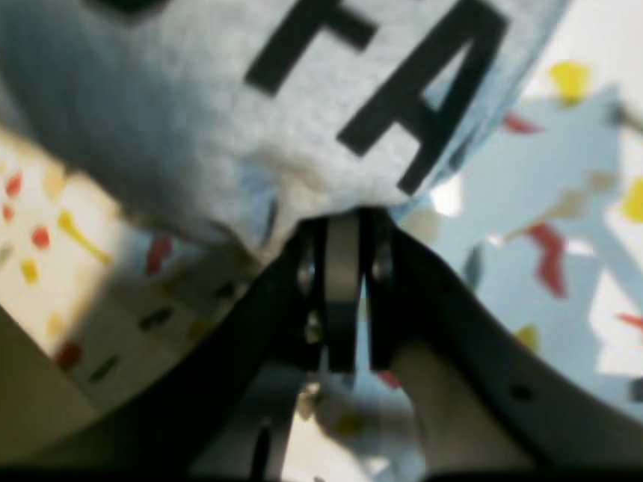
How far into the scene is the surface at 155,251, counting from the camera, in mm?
147
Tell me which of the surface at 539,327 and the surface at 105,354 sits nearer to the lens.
surface at 539,327
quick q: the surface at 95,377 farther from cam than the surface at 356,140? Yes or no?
Yes.
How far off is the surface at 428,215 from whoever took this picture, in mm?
111
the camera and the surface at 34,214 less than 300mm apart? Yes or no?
Yes.
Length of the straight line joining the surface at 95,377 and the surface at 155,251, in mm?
54
